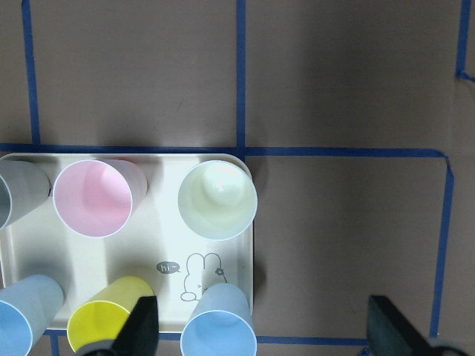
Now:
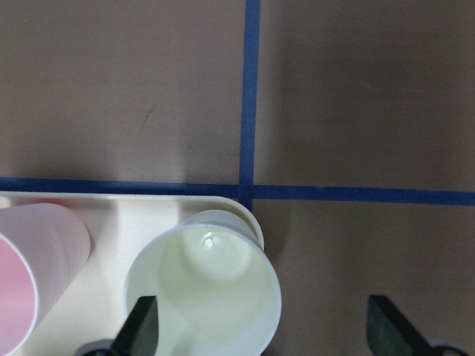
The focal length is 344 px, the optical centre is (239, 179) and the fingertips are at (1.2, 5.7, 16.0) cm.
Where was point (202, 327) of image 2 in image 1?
[217, 224]
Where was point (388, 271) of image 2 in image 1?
[331, 199]
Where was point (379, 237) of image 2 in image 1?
[325, 178]
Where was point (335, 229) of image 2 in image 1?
[297, 173]
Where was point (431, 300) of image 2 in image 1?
[358, 217]
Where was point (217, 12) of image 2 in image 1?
[219, 42]
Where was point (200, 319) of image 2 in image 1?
[216, 221]
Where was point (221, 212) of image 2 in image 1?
[225, 162]
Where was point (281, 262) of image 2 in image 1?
[264, 194]
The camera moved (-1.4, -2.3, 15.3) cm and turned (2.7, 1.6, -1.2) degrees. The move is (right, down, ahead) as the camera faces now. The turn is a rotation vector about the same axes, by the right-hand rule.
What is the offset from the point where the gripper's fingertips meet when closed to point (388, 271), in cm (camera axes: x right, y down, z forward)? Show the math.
In image 1: (331, 199)
Lens distortion: small
Corrected for the turn = (331, 199) rotated by (-2.7, -1.6, 1.2) degrees = (321, 217)
Disparity in x = 321 - 388 = -67 px
Pixels from centre = 321 - 239 = 82 px
Depth = (focal length * move right - pixels from centre * move ahead) / disparity = (344 * (-1.4) - 82 * 15.3) / (-67) = (-481.6 - 1254.6) / (-67) = -1736.2 / (-67) = 25.9 cm
Right of the camera = (x - centre x) * depth / focal length = (388 - 239) * 25.9 / 344 = 11.2 cm
Down from the camera = (y - centre y) * depth / focal length = (271 - 179) * 25.9 / 344 = 6.9 cm
Offset = (right, down, depth) - fingertips = (11.2, 6.9, 25.9) - (1.2, 5.7, 16.0) = (10.0, 1.2, 9.9) cm
Would closing now pinch that exact spot? no
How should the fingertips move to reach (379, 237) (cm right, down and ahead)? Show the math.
In image 1: (325, 178)
Lens distortion: small
Corrected for the turn = (325, 178) rotated by (-2.7, -1.6, 1.2) degrees = (315, 196)
Disparity in x = 315 - 379 = -64 px
Pixels from centre = 315 - 239 = 76 px
Depth = (focal length * move right - pixels from centre * move ahead) / disparity = (344 * (-1.4) - 76 * 15.3) / (-64) = (-481.6 - 1162.8) / (-64) = -1644.4 / (-64) = 25.7 cm
Right of the camera = (x - centre x) * depth / focal length = (379 - 239) * 25.7 / 344 = 10.5 cm
Down from the camera = (y - centre y) * depth / focal length = (237 - 179) * 25.7 / 344 = 4.3 cm
Offset = (right, down, depth) - fingertips = (10.5, 4.3, 25.7) - (1.2, 5.7, 16.0) = (9.3, -1.4, 9.7) cm
Would closing now pinch that exact spot? no
